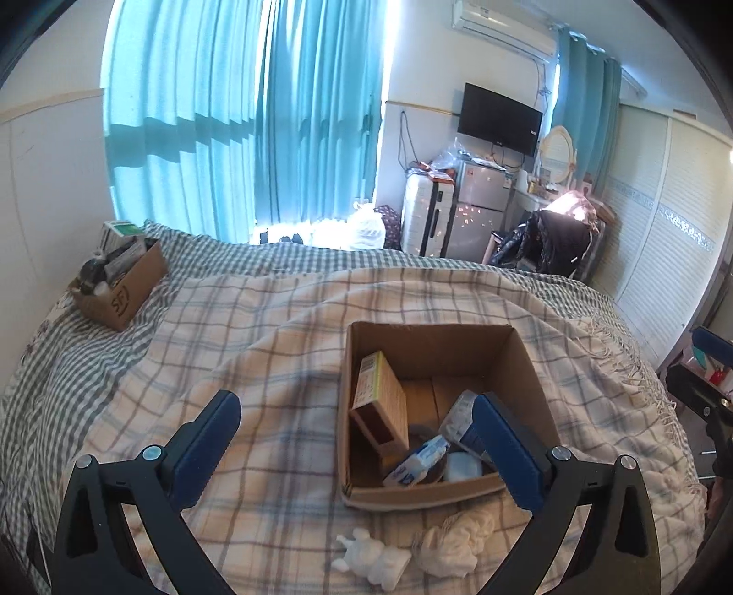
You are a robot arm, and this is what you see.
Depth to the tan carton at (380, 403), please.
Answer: 246 mm.
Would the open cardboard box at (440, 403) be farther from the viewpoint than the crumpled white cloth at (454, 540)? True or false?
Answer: True.
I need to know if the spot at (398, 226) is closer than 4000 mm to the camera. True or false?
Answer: True.
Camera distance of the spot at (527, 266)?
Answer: 1331 mm.
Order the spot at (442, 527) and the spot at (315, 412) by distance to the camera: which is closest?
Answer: The spot at (442, 527).
